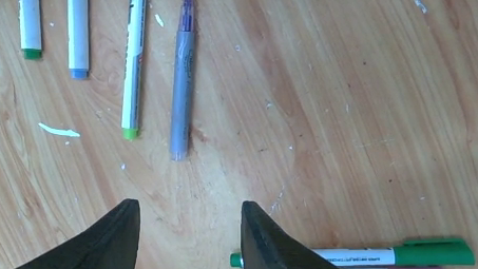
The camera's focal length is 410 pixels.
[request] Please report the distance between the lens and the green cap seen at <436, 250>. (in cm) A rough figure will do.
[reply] The depth is 23 cm.
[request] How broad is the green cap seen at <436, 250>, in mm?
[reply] roughly 15 mm
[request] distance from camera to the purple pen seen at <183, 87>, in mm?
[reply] Approximately 255 mm.
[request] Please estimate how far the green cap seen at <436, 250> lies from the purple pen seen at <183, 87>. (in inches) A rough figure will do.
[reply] Estimated: 7 in.
